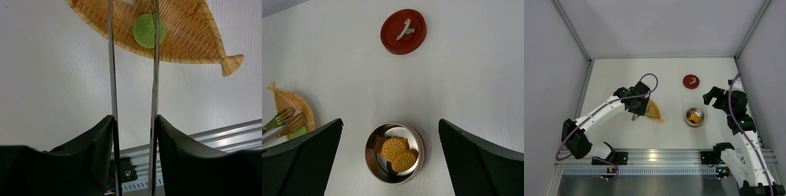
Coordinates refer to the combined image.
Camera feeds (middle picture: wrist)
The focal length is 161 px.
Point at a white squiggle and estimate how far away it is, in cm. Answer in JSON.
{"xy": [405, 28], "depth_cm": 35.7}
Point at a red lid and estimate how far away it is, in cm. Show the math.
Location: (403, 42)
Opposite edges: (383, 44), (424, 19)
Span in pixels = √((424 - 383)² + (44 - 19)²) = 48 px
True span ≈ 11.2 cm
Distance = focal length × true span / span in pixels = 161 × 11.2 / 48 = 37.6 cm
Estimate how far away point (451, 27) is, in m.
0.36
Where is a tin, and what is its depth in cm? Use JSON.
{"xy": [385, 131], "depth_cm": 34.3}
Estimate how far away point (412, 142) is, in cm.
32.2
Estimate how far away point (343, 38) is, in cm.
47.8
